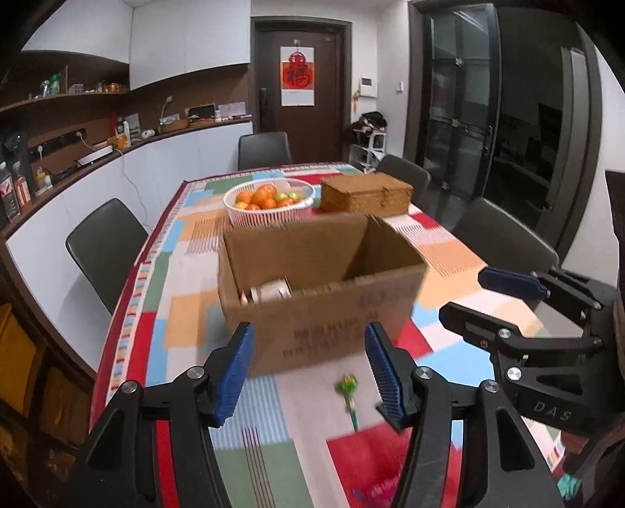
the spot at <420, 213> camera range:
2 feet
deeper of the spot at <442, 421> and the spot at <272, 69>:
the spot at <272, 69>
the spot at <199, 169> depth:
6 feet
